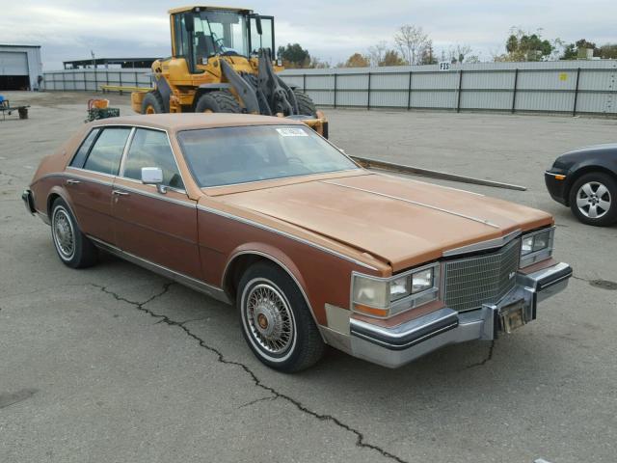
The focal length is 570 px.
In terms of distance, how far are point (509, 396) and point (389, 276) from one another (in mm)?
1131

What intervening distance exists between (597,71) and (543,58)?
77.8ft

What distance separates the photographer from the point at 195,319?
4449mm

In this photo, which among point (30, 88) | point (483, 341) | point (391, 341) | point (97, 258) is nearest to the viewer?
point (391, 341)

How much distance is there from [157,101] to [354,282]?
14839 mm

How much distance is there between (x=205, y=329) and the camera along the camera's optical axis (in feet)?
14.0

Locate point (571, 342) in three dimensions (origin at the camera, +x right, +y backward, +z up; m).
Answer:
(1.82, -3.98, -0.77)

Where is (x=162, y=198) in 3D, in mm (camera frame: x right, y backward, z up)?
(-1085, -4270, 247)

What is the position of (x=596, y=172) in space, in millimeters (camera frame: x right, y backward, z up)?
(3576, -7145, 737)

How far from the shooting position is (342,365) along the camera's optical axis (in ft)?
12.1

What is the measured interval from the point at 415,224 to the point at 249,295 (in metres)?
1.14

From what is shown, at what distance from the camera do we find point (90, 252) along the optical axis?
18.2 feet

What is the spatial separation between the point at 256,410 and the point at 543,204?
6.65 m

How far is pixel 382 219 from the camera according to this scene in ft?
11.3

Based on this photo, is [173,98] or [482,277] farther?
[173,98]

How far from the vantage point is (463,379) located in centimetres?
351

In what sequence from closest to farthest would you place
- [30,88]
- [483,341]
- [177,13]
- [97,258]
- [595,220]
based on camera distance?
[483,341]
[97,258]
[595,220]
[177,13]
[30,88]

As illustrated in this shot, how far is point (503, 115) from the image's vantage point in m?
28.9

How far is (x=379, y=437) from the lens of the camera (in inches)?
115

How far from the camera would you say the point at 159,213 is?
14.1 feet

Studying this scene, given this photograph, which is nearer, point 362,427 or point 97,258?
point 362,427

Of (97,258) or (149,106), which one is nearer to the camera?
(97,258)

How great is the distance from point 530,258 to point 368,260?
4.64 feet
